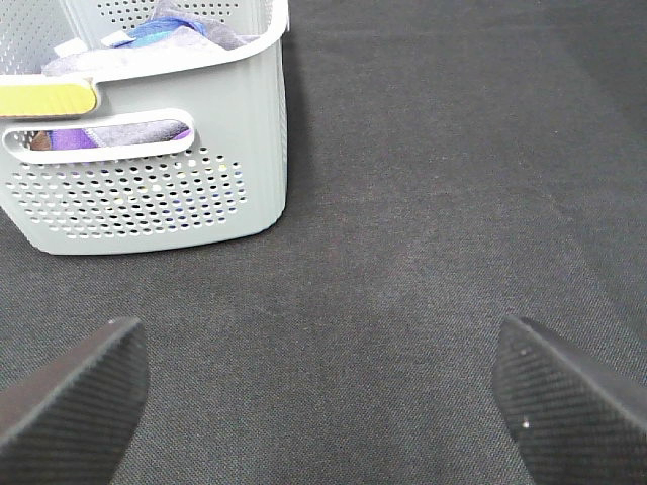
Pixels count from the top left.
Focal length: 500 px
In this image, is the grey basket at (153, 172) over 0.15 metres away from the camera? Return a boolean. True
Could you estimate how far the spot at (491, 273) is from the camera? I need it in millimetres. 386 millimetres, roughly.
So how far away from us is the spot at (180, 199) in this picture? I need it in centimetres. The spot at (180, 199) sits about 35.5 centimetres away.
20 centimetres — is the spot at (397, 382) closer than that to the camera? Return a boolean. False
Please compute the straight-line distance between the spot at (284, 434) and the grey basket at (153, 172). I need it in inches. Best guess: 7.4 inches.
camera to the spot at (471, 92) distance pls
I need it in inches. Depth: 20.8 inches.
